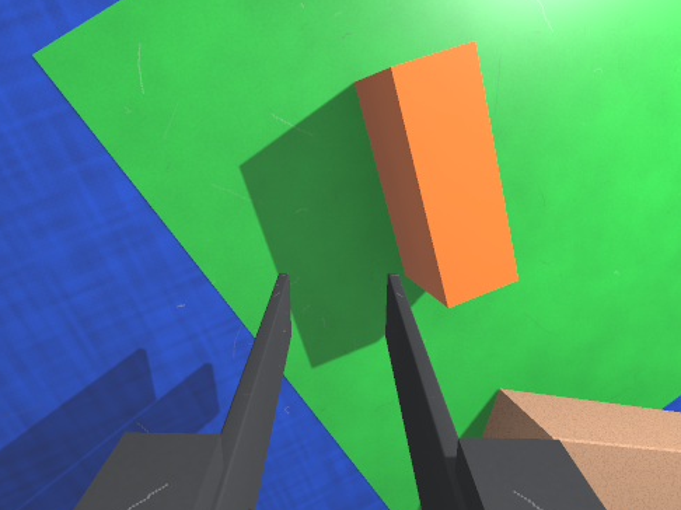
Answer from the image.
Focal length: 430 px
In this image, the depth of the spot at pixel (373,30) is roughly 160 millimetres.
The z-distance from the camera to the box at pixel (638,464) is 204 millimetres.
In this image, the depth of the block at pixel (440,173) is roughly 141 millimetres.
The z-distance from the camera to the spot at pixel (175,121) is 150 millimetres.
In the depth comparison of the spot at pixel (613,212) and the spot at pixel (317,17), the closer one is the spot at pixel (317,17).
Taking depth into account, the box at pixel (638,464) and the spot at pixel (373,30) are 222 millimetres apart.
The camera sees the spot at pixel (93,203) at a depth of 151 millimetres.
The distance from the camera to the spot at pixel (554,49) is 181 millimetres.
